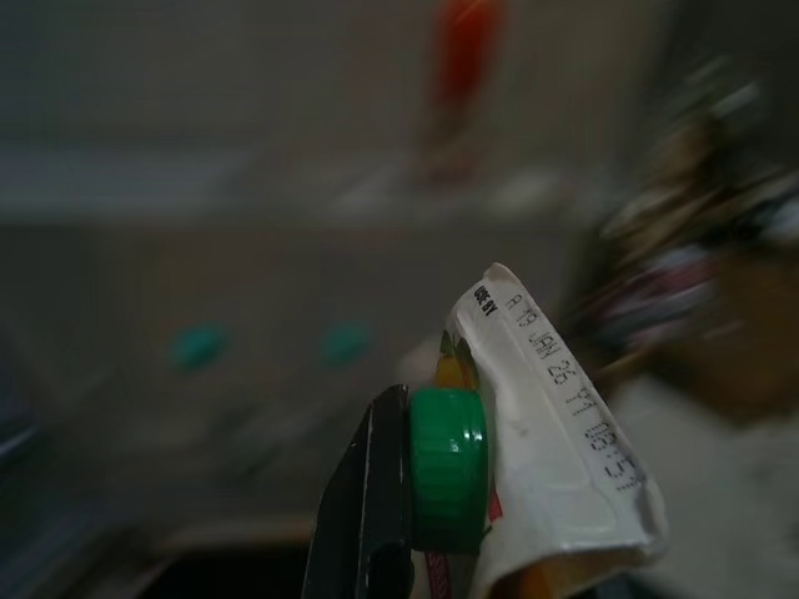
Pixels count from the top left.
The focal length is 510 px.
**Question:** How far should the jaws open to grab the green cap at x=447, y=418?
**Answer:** around 0.012 metres

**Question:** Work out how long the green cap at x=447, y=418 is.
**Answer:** around 0.026 metres

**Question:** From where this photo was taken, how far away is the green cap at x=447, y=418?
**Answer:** around 0.085 metres

